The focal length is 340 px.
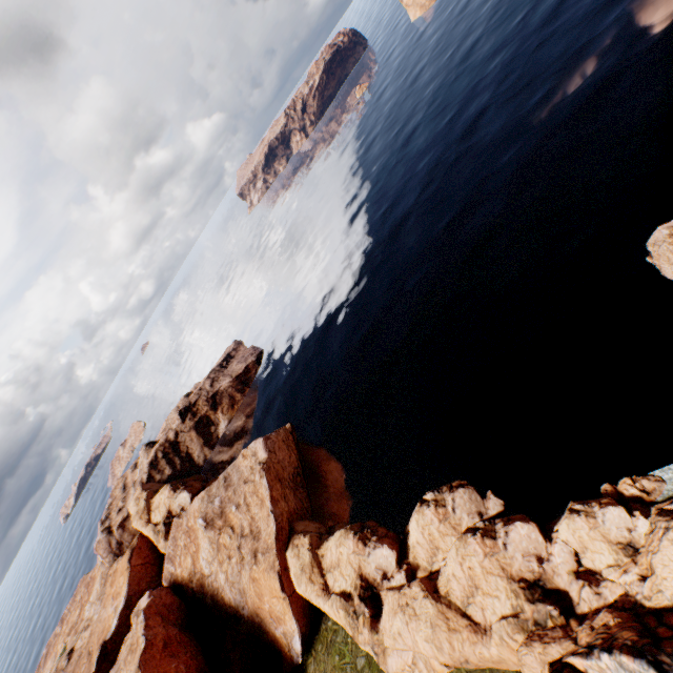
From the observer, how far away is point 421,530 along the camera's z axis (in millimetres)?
27859

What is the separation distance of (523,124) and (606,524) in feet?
158

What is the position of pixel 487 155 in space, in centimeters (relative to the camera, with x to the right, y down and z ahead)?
(2168, -2606, 4834)

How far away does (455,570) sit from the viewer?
2333 centimetres

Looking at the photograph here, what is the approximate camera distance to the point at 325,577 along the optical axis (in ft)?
100

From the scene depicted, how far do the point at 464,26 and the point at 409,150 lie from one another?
3777 centimetres

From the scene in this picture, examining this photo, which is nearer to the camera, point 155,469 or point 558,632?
point 558,632

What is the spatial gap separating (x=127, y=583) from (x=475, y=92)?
100m

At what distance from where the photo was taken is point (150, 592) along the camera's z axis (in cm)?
4606

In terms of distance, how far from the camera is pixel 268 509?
125ft

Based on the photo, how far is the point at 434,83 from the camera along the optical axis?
75438mm

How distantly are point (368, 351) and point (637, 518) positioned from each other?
3253cm

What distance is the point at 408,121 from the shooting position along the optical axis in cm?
7688

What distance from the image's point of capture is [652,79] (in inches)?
1320

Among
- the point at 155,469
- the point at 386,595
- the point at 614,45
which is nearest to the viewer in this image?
the point at 386,595

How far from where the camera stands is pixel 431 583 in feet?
81.6

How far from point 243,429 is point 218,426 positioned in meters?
10.4

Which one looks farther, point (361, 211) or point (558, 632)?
point (361, 211)

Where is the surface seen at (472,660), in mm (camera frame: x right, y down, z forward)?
(8227, 19598, 20328)

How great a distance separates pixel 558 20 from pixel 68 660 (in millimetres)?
124804

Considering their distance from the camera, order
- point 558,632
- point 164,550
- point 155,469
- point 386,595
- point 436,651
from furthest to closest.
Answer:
point 155,469, point 164,550, point 386,595, point 436,651, point 558,632

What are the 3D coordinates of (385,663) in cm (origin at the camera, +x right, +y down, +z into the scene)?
(360, 2402, 2475)

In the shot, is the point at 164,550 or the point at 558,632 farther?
the point at 164,550
